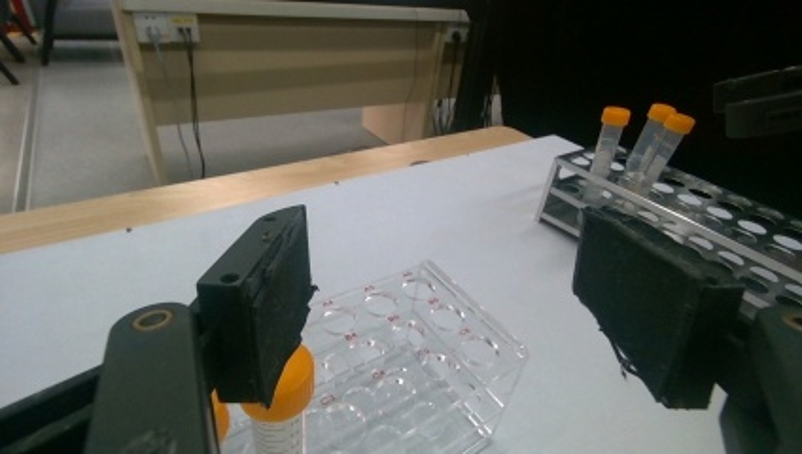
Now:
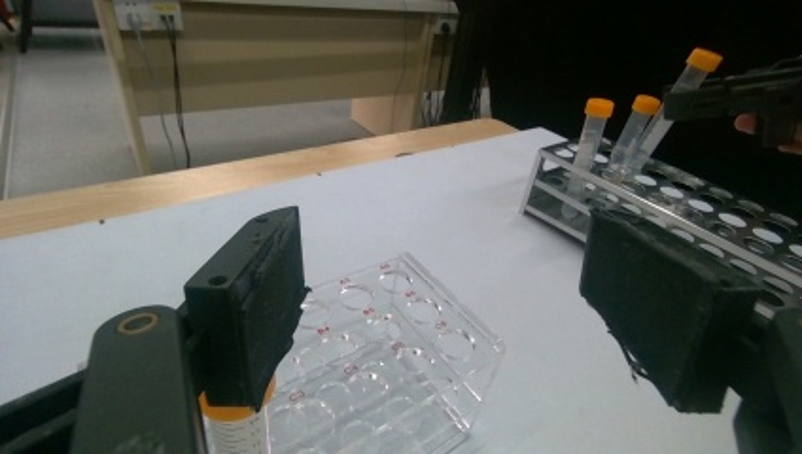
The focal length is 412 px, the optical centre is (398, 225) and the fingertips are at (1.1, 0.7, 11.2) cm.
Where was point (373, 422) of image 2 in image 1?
[398, 427]
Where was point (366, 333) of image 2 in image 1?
[386, 339]
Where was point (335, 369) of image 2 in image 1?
[362, 374]
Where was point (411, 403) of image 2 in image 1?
[434, 409]
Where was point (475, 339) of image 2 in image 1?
[498, 345]
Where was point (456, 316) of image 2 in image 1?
[479, 323]
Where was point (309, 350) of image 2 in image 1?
[334, 356]
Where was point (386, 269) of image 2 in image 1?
[409, 277]
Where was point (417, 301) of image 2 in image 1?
[439, 308]
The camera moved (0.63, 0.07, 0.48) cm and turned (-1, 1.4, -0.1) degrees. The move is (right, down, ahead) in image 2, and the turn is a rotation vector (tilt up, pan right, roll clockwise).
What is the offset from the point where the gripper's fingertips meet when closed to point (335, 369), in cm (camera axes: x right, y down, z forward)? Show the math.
Match in image 1: (362, 374)
Lens distortion: small
Corrected for the turn = (362, 374) rotated by (1, -1.4, 0.1) degrees = (352, 366)
Disparity in x = 352 - 335 = 17 px
Pixels from centre = 352 - 398 = -46 px
Depth = (focal length * move right - pixels from centre * move ahead) / disparity = (412 * 0.63 - (-46) * 0.48) / 17 = (259.56 - (-22.08)) / 17 = 281.64 / 17 = 16.6 cm
Right of the camera = (x - centre x) * depth / focal length = (335 - 398) * 16.6 / 412 = -2.5 cm
Down from the camera = (y - centre y) * depth / focal length = (369 - 225) * 16.6 / 412 = 5.8 cm
Offset = (right, down, depth) - fingertips = (-2.5, 5.8, 16.6) - (1.1, 0.7, 11.2) = (-3.6, 5.1, 5.4) cm
Between the fingers? no
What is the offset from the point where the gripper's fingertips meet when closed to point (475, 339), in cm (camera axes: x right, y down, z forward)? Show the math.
Match in image 1: (498, 345)
Lens distortion: small
Corrected for the turn = (498, 345) rotated by (1, -1.4, 0.1) degrees = (487, 337)
Disparity in x = 487 - 475 = 12 px
Pixels from centre = 487 - 398 = 89 px
Depth = (focal length * move right - pixels from centre * move ahead) / disparity = (412 * 0.63 - 89 * 0.48) / 12 = (259.56 - 42.72) / 12 = 216.84 / 12 = 18.1 cm
Right of the camera = (x - centre x) * depth / focal length = (475 - 398) * 18.1 / 412 = 3.4 cm
Down from the camera = (y - centre y) * depth / focal length = (339 - 225) * 18.1 / 412 = 5.0 cm
Offset = (right, down, depth) - fingertips = (3.4, 5.0, 18.1) - (1.1, 0.7, 11.2) = (2.3, 4.3, 6.9) cm
Between the fingers? no
